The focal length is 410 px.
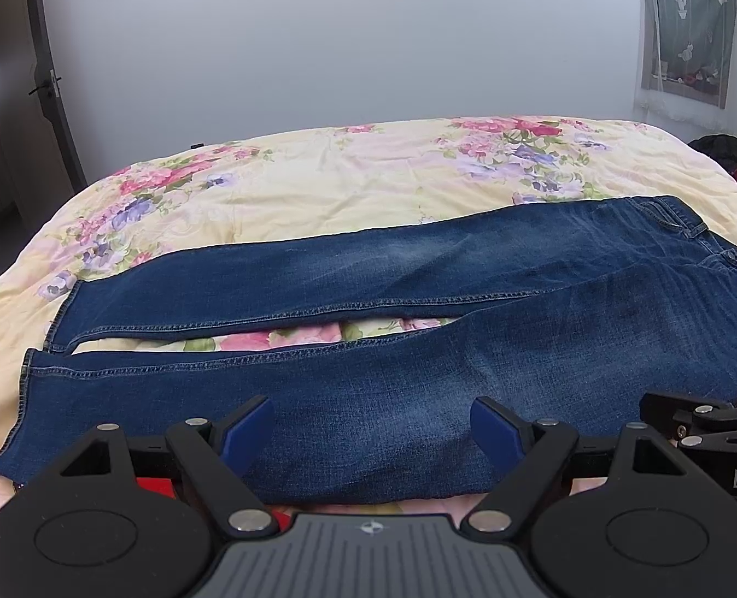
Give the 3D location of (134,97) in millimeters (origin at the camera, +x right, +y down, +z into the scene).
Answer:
(-1338, -1160, 1850)

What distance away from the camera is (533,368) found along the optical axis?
0.359 meters

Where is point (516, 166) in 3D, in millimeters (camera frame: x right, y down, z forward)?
(289, -261, 735)

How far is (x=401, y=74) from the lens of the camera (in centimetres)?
184.7

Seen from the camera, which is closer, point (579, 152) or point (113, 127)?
point (579, 152)

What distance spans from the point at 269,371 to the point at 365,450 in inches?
4.88

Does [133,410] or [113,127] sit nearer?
[133,410]

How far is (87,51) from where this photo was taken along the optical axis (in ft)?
5.297

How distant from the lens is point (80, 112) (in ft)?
6.053

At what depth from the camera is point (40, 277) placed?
55.9cm

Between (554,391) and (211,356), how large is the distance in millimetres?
336

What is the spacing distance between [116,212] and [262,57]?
1497 millimetres

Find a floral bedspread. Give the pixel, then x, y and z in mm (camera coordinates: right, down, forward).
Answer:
(341,170), at (-52, -250, 769)

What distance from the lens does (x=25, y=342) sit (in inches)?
16.21

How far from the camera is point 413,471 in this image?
0.284 metres

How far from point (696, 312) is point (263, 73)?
2.103 m

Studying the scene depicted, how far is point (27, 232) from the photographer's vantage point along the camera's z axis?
2.189 m

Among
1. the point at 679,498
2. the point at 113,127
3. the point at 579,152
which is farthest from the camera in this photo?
the point at 113,127

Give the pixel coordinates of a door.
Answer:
(49, 88)
